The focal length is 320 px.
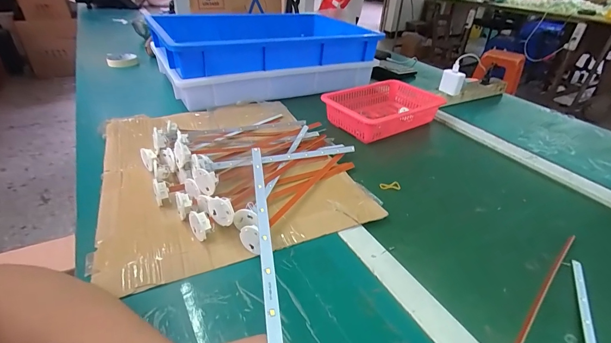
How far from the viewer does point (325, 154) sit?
1.900ft

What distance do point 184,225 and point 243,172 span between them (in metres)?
0.131

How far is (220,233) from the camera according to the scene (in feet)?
1.362

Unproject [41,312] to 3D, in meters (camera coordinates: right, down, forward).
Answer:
(-0.219, 0.117, 0.266)

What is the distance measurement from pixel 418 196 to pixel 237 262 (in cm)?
30.6

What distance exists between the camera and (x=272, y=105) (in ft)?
2.563

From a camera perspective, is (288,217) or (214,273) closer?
(214,273)

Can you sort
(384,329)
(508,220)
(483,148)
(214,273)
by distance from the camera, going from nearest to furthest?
(384,329)
(214,273)
(508,220)
(483,148)

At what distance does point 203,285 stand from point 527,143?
704 millimetres

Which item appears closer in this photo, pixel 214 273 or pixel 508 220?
pixel 214 273

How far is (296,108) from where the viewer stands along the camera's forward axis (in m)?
0.854

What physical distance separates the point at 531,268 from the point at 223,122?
1.937 ft

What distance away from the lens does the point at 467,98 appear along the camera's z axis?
0.881 meters

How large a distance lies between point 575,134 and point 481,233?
512 millimetres

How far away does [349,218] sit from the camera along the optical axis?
0.451m

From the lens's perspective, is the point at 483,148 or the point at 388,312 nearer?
the point at 388,312

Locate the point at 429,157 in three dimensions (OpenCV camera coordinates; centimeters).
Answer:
(24.3, -2.8, 63.2)

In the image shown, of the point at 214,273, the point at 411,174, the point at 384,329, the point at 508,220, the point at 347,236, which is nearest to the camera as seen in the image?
the point at 384,329

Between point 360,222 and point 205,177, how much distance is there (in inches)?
8.70

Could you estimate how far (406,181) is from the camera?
1.810 feet

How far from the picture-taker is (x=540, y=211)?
504 mm

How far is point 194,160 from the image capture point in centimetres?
46.1

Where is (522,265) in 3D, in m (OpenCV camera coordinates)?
(0.277, 0.120, 0.410)
